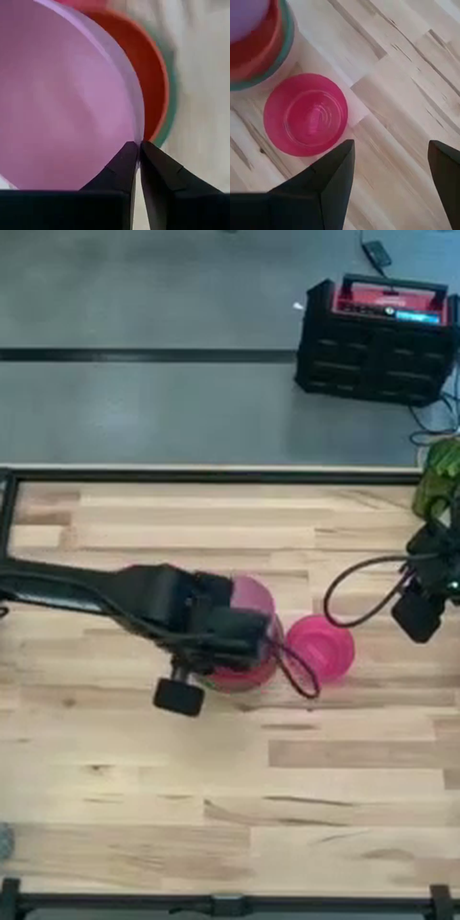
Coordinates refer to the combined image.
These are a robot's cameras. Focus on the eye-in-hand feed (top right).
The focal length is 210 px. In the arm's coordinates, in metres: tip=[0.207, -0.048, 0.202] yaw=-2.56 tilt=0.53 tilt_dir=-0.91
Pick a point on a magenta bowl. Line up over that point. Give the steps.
Magenta bowl: pixel (305, 113)
Going straight down, the gripper lands at: (385, 151)
Offset right in the image ~ -0.128 m
Offset up in the image ~ 0.057 m
Image right, in the arm's axes = (cos(yaw), sin(yaw)) = (cos(-2.56), sin(-2.56)) = (-0.836, -0.549)
Image up, in the arm's axes = (-sin(yaw), cos(yaw)) = (0.549, -0.836)
Move = offset right * image right + offset up * image up = -0.128 * (-0.836, -0.549) + 0.057 * (0.549, -0.836) = (0.138, 0.023) m
Goal = tip + move = (0.207, -0.048) + (0.138, 0.023) = (0.345, -0.025) m
Length of the move = sqrt(0.138**2 + 0.023**2) = 0.140 m
Lined up before the move (within 0.02 m)? 0.140 >= 0.02, so no
